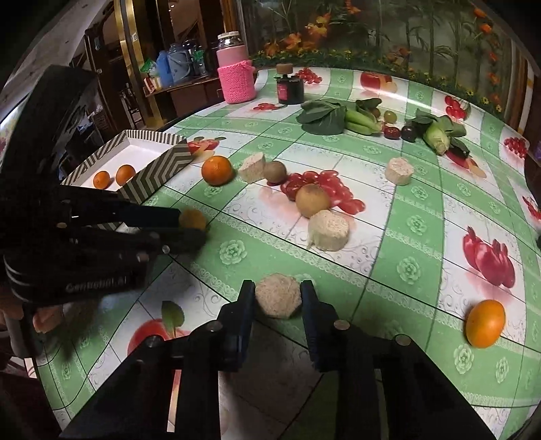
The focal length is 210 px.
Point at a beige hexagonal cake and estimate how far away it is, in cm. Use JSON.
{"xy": [278, 300], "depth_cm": 10.9}
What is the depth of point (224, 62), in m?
0.342
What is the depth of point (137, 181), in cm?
19.1
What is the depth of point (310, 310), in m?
0.089
